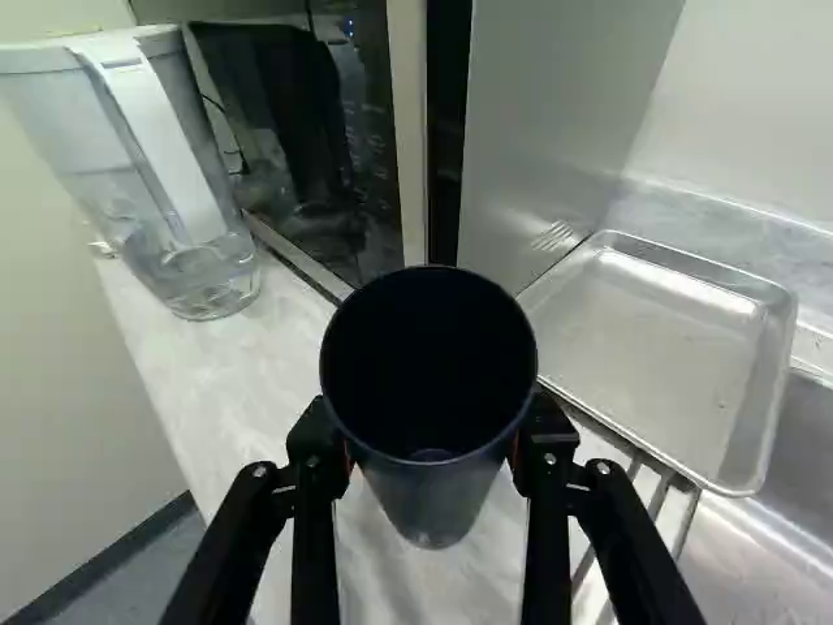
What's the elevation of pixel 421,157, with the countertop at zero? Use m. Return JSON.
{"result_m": 0.200}
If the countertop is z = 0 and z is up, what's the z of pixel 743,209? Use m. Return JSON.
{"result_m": 0.081}
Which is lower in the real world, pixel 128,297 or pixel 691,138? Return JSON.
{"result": "pixel 128,297"}
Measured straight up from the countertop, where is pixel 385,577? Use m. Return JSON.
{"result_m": 0.000}
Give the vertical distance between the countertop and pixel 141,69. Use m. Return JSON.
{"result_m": 0.238}
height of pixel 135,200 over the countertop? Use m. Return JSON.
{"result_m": 0.153}
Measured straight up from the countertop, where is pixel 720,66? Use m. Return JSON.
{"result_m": 0.216}
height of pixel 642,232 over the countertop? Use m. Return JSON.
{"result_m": 0.021}
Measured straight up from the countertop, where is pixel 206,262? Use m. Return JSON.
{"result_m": 0.073}
